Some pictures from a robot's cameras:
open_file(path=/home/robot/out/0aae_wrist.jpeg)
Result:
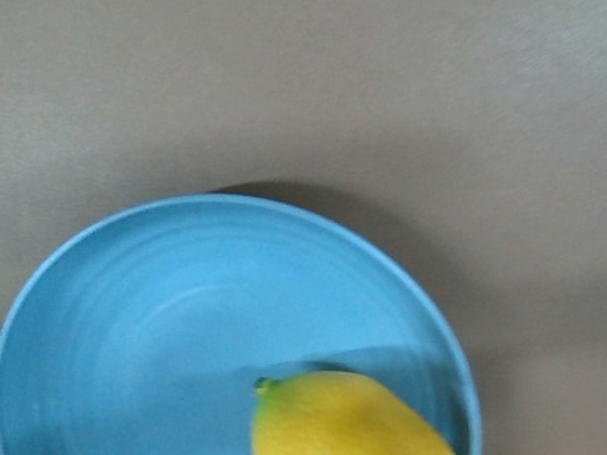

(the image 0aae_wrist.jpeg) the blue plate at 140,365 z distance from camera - 26.7 cm
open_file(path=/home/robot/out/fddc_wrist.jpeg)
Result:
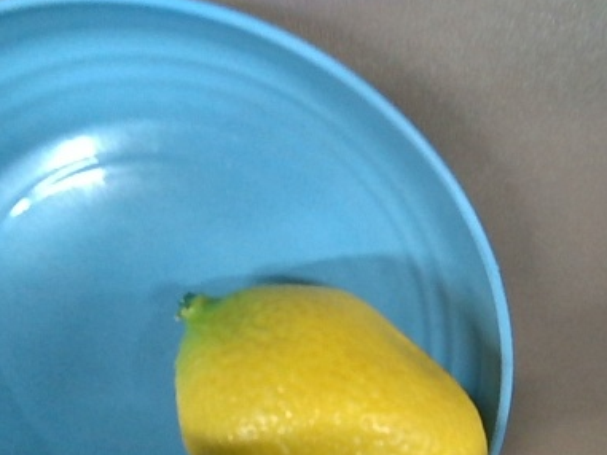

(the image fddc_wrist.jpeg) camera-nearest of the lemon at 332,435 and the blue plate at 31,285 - the lemon
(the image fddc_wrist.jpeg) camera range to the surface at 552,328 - 18.0 cm
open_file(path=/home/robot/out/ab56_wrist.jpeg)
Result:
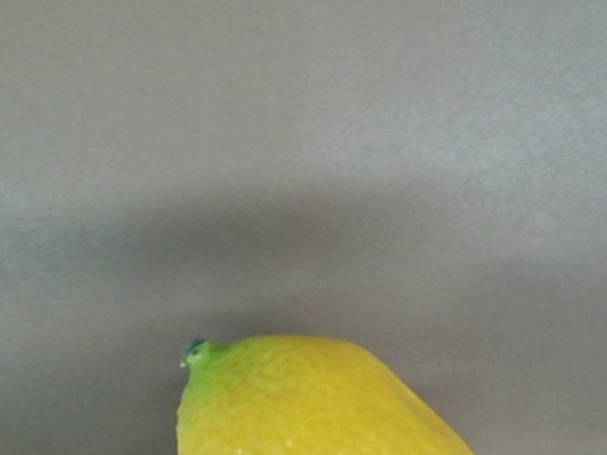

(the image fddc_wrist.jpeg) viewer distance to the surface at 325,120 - 15.7 cm
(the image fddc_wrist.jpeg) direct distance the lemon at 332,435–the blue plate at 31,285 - 10.5 cm
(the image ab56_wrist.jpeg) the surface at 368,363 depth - 14.9 cm
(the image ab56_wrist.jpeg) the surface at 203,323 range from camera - 26.7 cm
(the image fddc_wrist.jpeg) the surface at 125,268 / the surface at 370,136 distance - 8.0 cm
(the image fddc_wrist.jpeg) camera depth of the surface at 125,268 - 18.1 cm
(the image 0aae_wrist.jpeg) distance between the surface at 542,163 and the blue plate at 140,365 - 18.4 cm
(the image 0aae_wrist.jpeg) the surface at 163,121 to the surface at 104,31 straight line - 4.0 cm
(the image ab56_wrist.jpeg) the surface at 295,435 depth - 12.8 cm
